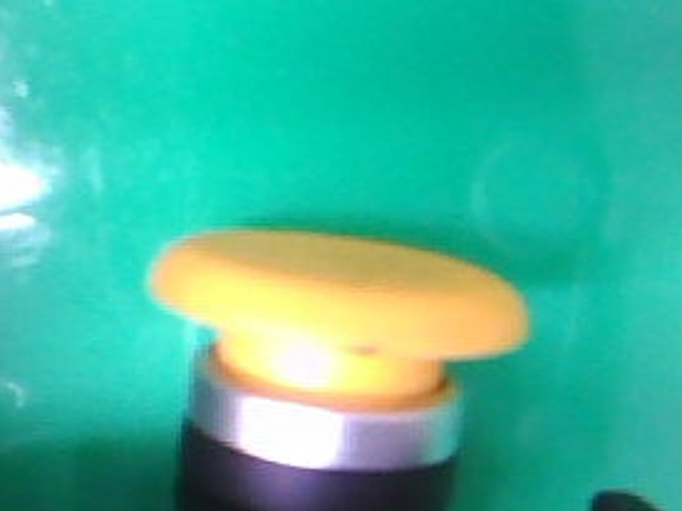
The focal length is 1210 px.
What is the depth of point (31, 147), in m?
0.130
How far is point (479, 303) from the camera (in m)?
0.121
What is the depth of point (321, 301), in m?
0.115
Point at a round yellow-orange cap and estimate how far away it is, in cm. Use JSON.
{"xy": [348, 321], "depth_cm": 11.2}
